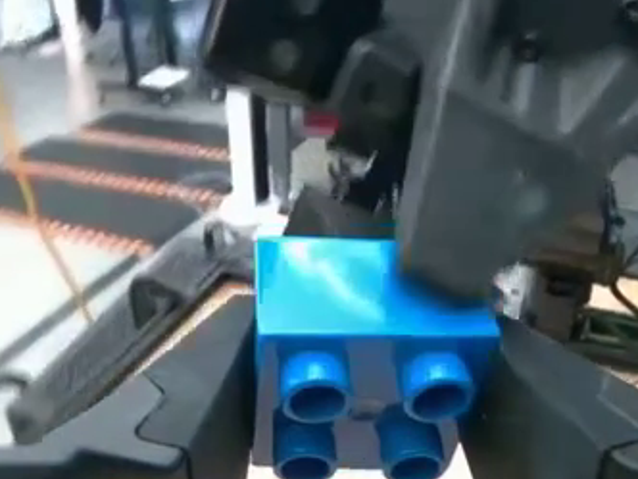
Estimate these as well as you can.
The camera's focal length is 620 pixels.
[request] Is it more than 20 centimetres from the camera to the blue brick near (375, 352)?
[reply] No
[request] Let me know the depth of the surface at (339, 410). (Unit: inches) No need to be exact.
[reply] ~3 inches
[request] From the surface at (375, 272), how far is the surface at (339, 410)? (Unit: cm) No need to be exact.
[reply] ~2 centimetres
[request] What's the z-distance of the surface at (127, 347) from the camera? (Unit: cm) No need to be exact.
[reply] ~61 centimetres
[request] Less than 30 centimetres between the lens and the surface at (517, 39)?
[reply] Yes
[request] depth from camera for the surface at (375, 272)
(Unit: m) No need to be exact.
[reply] ~0.09 metres
